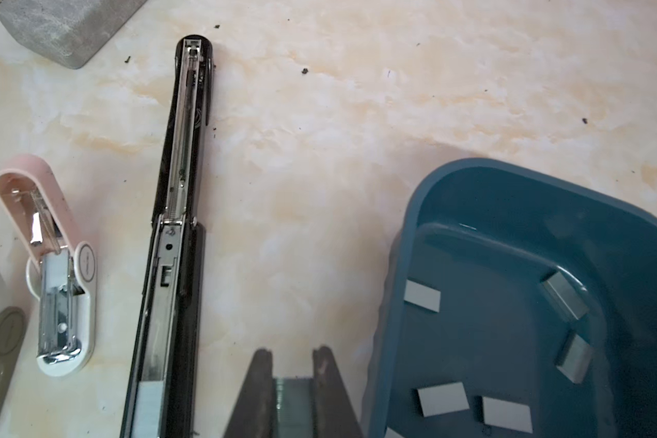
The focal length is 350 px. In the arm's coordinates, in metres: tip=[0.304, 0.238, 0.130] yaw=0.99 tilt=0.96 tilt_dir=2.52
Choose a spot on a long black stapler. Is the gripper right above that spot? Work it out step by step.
Long black stapler: at (172, 256)
Going straight down, the gripper lands at: (285, 368)
Gap right in the image ≈ -0.059 m
Gap up in the image ≈ 0.053 m
Image right, in the arm's axes = (cos(yaw), sin(yaw)) = (cos(0.99), sin(0.99)) = (0.549, 0.836)
Image up, in the arm's axes = (-sin(yaw), cos(yaw)) = (-0.836, 0.549)
Move = gap right × image right + gap up × image up = -0.059 × (0.549, 0.836) + 0.053 × (-0.836, 0.549) = (-0.077, -0.020) m
Target = tip + move = (0.304, 0.238) + (-0.077, -0.020) = (0.227, 0.218) m
Distance to move = √((-0.077)² + (-0.020)²) = 0.080 m
Lined up (within 0.02 m)? 0.080 ≥ 0.02, so no
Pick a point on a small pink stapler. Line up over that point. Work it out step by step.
Small pink stapler: at (53, 235)
Going straight down, the gripper lands at: (285, 368)
Gap right in the image ≈ -0.125 m
Gap up in the image ≈ 0.064 m
Image right, in the arm's axes = (cos(yaw), sin(yaw)) = (cos(0.99), sin(0.99)) = (0.549, 0.836)
Image up, in the arm's axes = (-sin(yaw), cos(yaw)) = (-0.836, 0.549)
Move = gap right × image right + gap up × image up = -0.125 × (0.549, 0.836) + 0.064 × (-0.836, 0.549) = (-0.122, -0.069) m
Target = tip + move = (0.304, 0.238) + (-0.122, -0.069) = (0.182, 0.169) m
Distance to move = √((-0.122)² + (-0.069)²) = 0.140 m
Lined up already (within 0.02 m)? 0.140 ≥ 0.02, so no
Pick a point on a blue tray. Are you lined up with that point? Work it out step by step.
Blue tray: at (494, 176)
Going straight down, the gripper lands at: (285, 368)
Gap right in the image ≈ 0.122 m
Gap up in the image ≈ 0.089 m
Image right, in the arm's axes = (cos(yaw), sin(yaw)) = (cos(0.99), sin(0.99)) = (0.549, 0.836)
Image up, in the arm's axes = (-sin(yaw), cos(yaw)) = (-0.836, 0.549)
Move = gap right × image right + gap up × image up = 0.122 × (0.549, 0.836) + 0.089 × (-0.836, 0.549) = (-0.007, 0.151) m
Target = tip + move = (0.304, 0.238) + (-0.007, 0.151) = (0.297, 0.389) m
Distance to move = √((-0.007)² + 0.151²) = 0.151 m
Lined up (within 0.02 m)? 0.151 ≥ 0.02, so no
